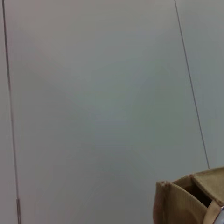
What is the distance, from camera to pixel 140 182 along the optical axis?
490 millimetres

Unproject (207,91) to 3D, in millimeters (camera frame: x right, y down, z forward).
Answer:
(214, -47, 632)

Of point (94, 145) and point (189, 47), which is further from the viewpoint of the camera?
point (189, 47)

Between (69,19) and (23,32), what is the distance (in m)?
0.091

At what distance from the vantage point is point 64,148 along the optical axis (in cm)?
44.8

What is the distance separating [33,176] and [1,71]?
0.548 feet

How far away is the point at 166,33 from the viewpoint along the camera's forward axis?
24.50 inches

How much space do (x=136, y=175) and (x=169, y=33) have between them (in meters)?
0.324

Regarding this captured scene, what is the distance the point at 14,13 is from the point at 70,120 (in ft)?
0.651

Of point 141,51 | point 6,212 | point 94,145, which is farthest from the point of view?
point 141,51

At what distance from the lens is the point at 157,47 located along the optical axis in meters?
0.599

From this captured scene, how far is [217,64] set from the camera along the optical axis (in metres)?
0.672

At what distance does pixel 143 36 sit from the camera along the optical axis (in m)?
0.589

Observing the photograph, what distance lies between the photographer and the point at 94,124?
483 millimetres

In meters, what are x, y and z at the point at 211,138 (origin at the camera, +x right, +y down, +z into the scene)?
(0.210, 0.056, 0.597)

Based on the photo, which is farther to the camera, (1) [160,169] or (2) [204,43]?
(2) [204,43]

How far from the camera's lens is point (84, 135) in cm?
47.0

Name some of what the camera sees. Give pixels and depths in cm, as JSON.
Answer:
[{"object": "grey panelled wall", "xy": [106, 93], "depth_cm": 51.3}]
